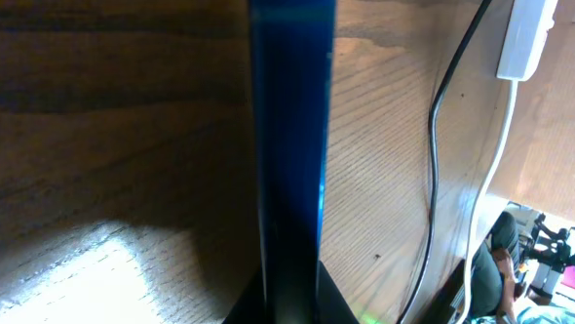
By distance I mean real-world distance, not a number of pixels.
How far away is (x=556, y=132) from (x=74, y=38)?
2.806ft

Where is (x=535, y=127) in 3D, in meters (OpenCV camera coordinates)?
(0.544, -0.076, 0.678)

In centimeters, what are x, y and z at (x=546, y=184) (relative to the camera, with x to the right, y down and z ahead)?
(59.3, 5.3, 70.6)

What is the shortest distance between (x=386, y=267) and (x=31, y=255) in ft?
0.80

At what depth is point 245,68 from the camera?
10.3 cm

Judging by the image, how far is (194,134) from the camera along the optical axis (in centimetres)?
9.7

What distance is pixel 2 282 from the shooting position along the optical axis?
7.4 centimetres

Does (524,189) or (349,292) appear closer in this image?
(349,292)

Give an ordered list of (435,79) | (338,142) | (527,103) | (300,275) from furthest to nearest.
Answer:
(527,103) → (435,79) → (338,142) → (300,275)

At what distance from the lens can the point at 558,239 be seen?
177.6 centimetres

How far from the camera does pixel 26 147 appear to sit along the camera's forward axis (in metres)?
0.07

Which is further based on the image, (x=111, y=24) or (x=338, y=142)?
(x=338, y=142)

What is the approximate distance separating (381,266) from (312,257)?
211mm

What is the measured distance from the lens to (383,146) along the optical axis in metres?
0.19

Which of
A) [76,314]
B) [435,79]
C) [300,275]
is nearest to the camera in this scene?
[300,275]

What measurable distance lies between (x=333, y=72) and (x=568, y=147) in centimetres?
77.3

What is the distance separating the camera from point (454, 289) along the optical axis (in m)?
0.48

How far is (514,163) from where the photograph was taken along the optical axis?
1.971ft

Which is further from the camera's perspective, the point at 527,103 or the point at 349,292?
the point at 527,103

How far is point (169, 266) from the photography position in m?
0.11

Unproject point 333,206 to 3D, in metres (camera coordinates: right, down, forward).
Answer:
(0.025, 0.024, 0.169)

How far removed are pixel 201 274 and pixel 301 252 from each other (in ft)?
0.23

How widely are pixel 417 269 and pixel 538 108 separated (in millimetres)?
502
